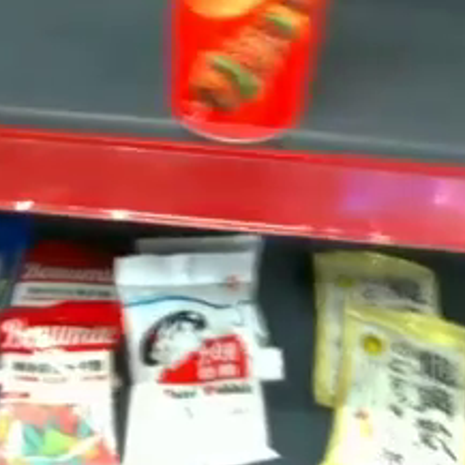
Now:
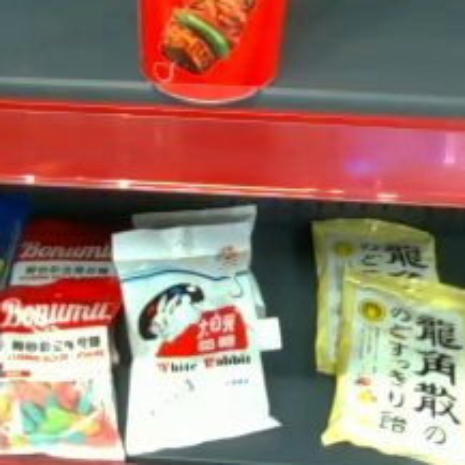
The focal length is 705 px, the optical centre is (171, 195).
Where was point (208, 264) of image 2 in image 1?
[212, 292]
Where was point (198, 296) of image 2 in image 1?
[200, 324]
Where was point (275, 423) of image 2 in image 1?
[273, 454]
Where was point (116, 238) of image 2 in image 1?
[119, 263]
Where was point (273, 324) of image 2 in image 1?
[274, 354]
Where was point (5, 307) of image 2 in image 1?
[6, 327]
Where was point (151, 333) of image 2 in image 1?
[152, 359]
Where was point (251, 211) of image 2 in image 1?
[255, 240]
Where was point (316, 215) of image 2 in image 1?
[318, 248]
